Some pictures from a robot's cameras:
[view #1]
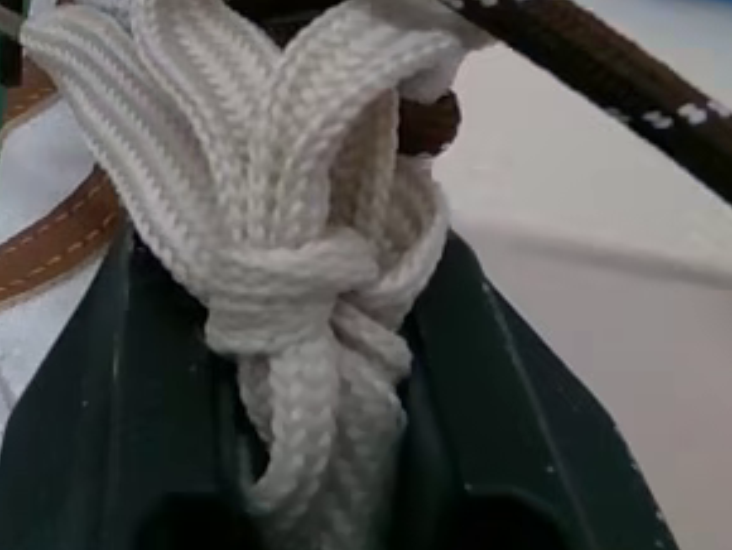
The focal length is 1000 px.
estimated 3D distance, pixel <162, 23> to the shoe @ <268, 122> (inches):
0.5
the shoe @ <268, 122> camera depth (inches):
2.5
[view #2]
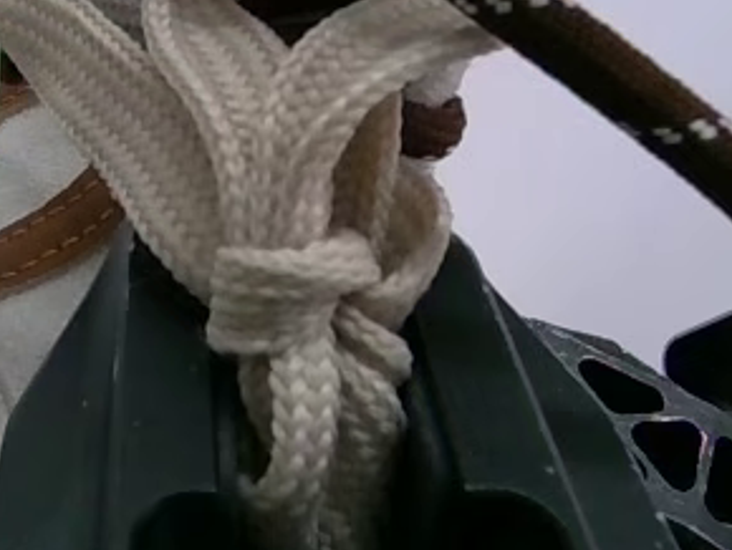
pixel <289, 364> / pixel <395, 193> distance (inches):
0.6
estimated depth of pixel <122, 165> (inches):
2.7
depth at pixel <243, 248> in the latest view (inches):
2.4
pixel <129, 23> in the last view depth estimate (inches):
3.2
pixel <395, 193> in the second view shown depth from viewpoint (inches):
2.8
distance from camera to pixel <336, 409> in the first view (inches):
2.5
